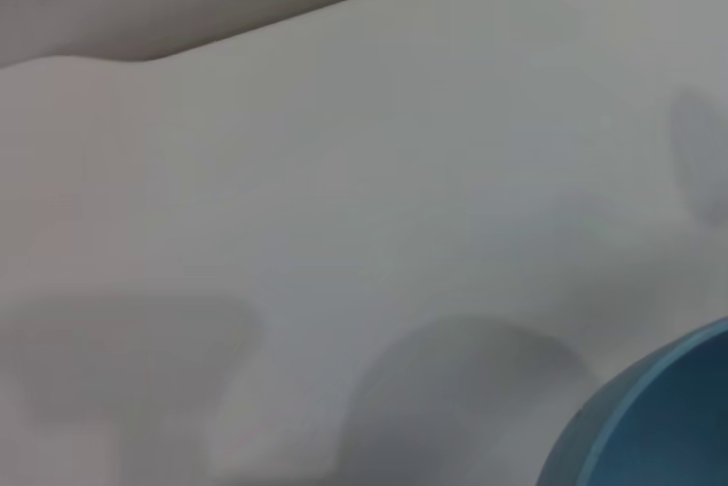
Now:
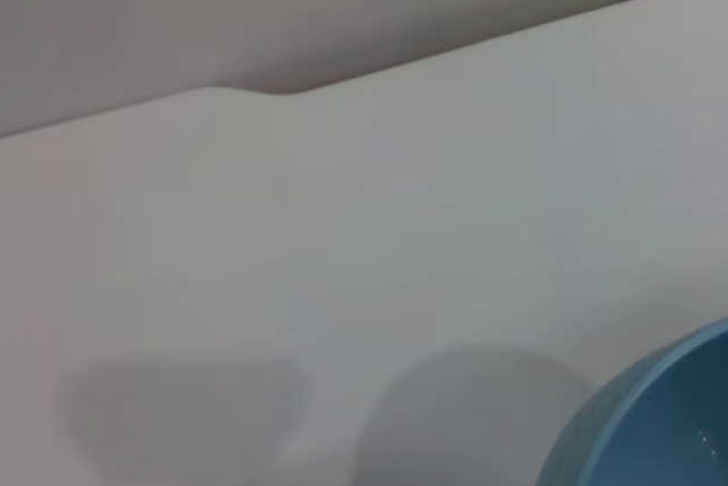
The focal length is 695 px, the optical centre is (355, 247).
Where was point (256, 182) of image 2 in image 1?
[104, 175]
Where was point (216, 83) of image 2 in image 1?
[57, 51]
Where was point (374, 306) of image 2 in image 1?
[248, 317]
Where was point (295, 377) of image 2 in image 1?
[154, 411]
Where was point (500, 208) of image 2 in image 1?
[390, 190]
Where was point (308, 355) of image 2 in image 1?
[169, 383]
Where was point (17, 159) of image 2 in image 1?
out of view
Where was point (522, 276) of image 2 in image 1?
[414, 269]
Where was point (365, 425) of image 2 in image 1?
[237, 461]
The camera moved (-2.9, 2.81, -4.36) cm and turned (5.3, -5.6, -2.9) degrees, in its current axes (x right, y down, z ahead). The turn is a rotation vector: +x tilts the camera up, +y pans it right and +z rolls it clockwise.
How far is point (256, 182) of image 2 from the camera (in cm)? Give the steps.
Same point in image 1: (104, 175)
Lens distortion: small
Without the rotation = (104, 175) rotated by (-5.3, 5.6, 2.9) degrees = (182, 230)
Disparity in x = 182 − 256 = -74 px
Pixels from centre = 182 − 355 = -173 px
Depth = (focal length × move right − pixels from centre × move ahead) / disparity = (695 × (-2.9) − (-173) × (-4.36)) / (-74) = (-2015.5 − 754.28) / (-74) = -2769.78 / (-74) = 37.4 cm
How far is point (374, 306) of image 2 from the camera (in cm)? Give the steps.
Same point in image 1: (248, 317)
Lens distortion: small
Without the rotation = (248, 317) rotated by (-5.3, 5.6, 2.9) degrees = (311, 378)
Disparity in y = 378 − 306 = 72 px
Pixels from centre = 378 − 247 = 131 px
Depth = (focal length × move down − pixels from centre × move ahead) / disparity = (695 × 2.81 − 131 × (-4.36)) / 72 = (1952.95 − (-571.16)) / 72 = 2524.11 / 72 = 35.1 cm
